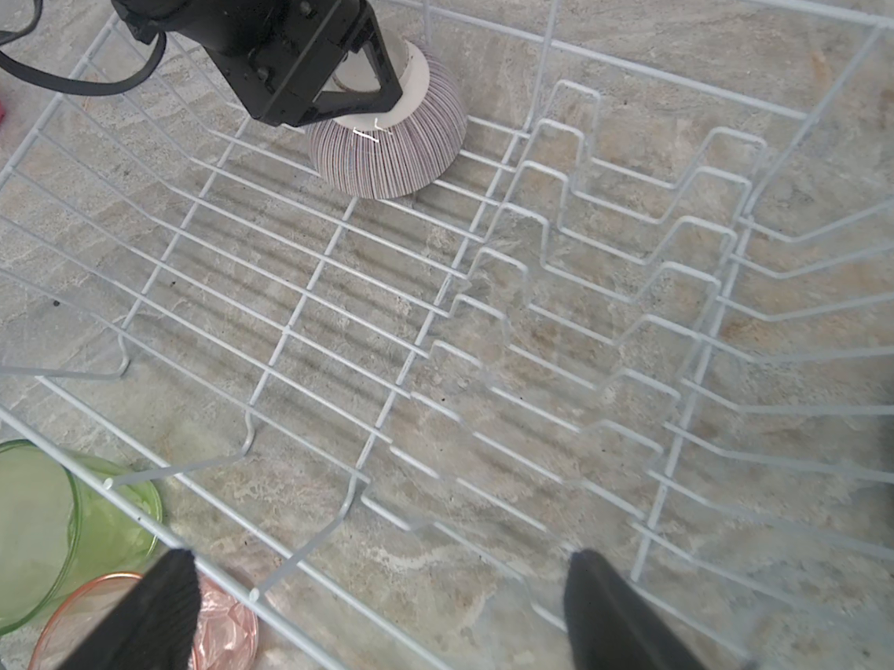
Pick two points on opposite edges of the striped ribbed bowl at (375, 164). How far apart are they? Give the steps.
Physical size ≈ 9.6 cm
Opposite edges: (332, 183), (457, 88)
Size in pixels = √((457 - 332)² + (183 - 88)²) = 157 px
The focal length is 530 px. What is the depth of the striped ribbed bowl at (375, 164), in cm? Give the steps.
Distance = focal length × physical size / size in pixels = 530 × 9.6 / 157 = 32.4 cm
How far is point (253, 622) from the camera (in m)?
0.31
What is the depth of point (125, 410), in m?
0.37
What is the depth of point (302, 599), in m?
0.31
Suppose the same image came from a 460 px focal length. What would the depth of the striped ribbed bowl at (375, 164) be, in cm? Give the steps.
Distance = focal length × physical size / size in pixels = 460 × 9.6 / 157 = 28.1 cm
